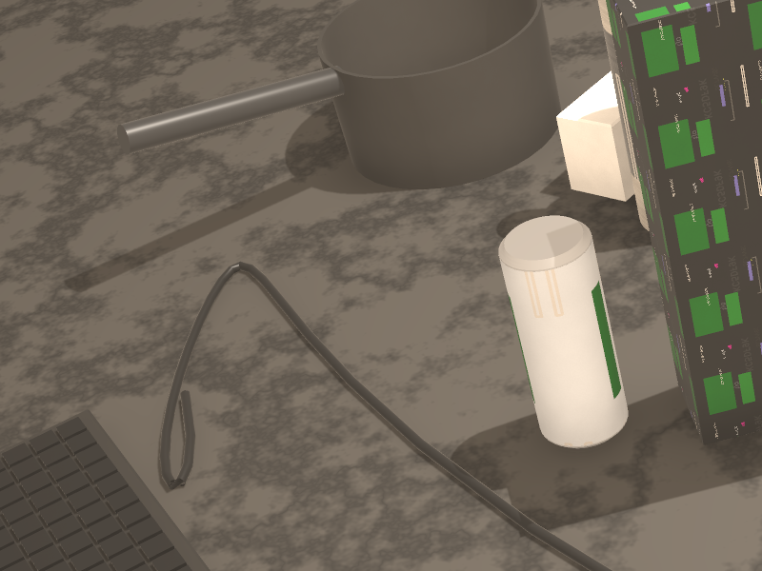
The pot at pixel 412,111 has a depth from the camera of 1.42 metres.
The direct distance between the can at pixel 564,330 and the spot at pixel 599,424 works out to 0.07 metres.
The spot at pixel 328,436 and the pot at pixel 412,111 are 0.29 metres apart.
